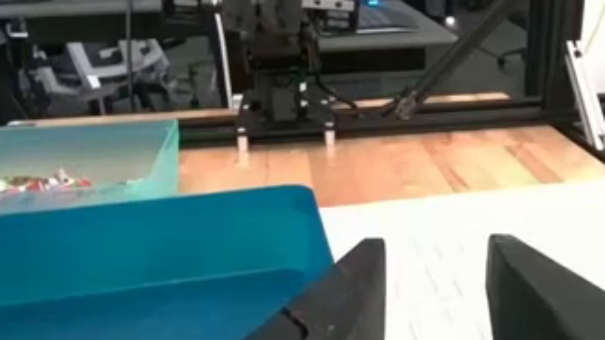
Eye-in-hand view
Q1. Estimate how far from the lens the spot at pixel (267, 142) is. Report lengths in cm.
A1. 79.6 cm

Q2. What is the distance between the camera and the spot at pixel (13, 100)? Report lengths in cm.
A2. 223.5 cm

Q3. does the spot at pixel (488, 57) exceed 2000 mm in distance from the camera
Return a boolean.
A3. False

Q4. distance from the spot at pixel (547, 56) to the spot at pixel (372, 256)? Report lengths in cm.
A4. 80.5 cm

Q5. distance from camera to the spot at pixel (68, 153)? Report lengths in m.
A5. 0.689 m

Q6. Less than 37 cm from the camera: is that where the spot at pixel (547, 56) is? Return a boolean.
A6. False

